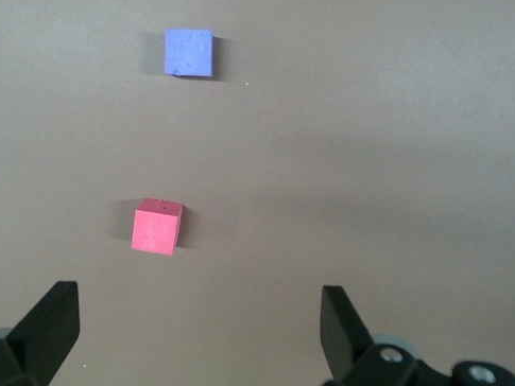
The pinkish-red cube located at (157, 227) is approximately 0.067 metres in width.
The range from the camera to the purple-blue cube located at (190, 54) is 0.541 metres.
The direct distance between the purple-blue cube located at (190, 54) and the pinkish-red cube located at (157, 227) works out to 0.243 metres.
